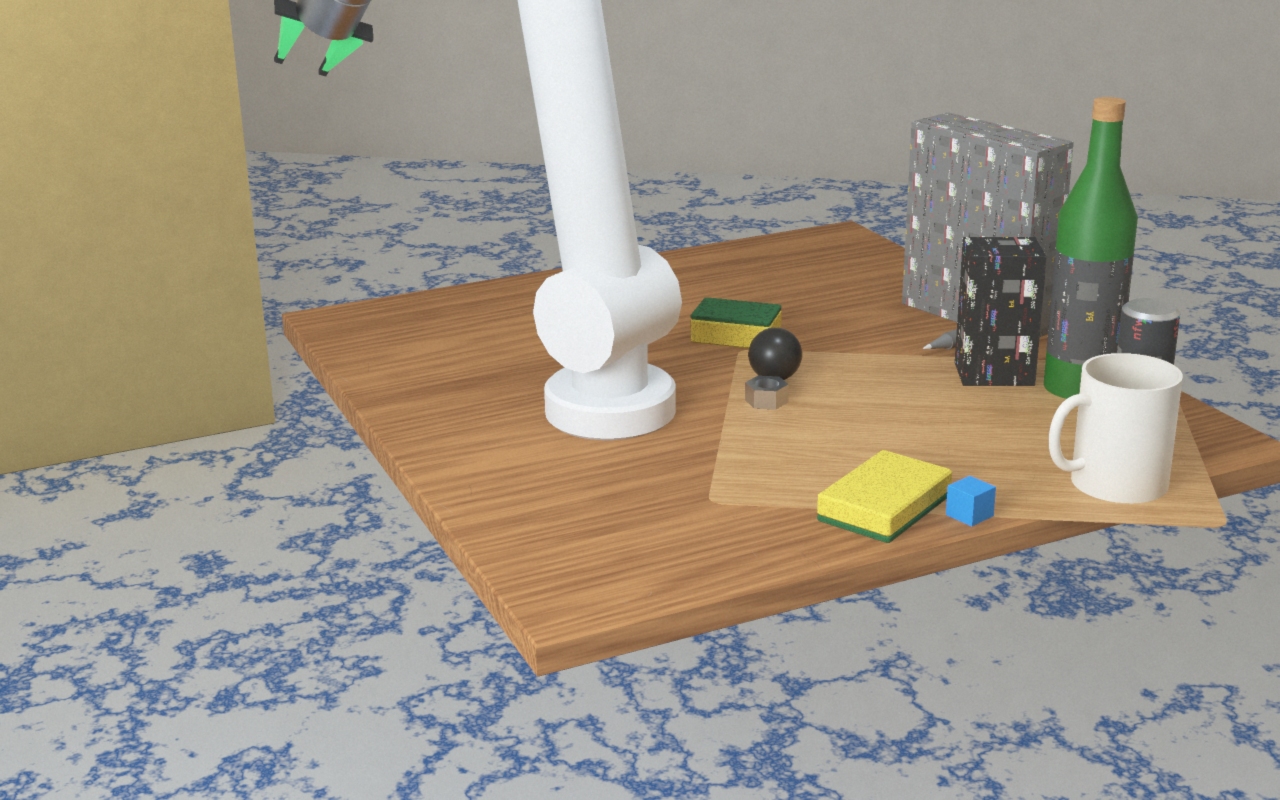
Seen from the camera, the point at <1042, 328> lies at a depth of one hundred eighty-seven centimetres.
Seen from the camera, the sponge at <884, 496> lies at a depth of one hundred forty-six centimetres.
Seen from the camera, the box at <977, 200> lies at a depth of one hundred eighty-four centimetres.
Seen from the camera, the point at <1185, 780> lies at a depth of two hundred thirty-nine centimetres.
